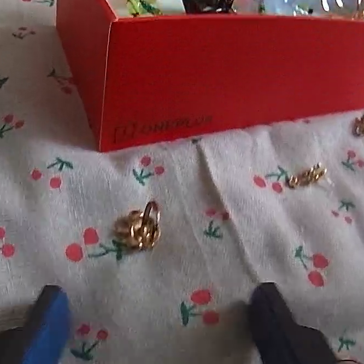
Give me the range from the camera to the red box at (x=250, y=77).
Around 0.150 meters

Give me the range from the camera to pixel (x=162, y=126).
Around 0.153 meters

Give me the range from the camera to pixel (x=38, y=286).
Around 0.115 meters

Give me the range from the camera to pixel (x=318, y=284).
Around 0.134 meters

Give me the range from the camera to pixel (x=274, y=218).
Around 0.150 meters

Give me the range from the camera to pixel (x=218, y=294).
Around 0.126 meters

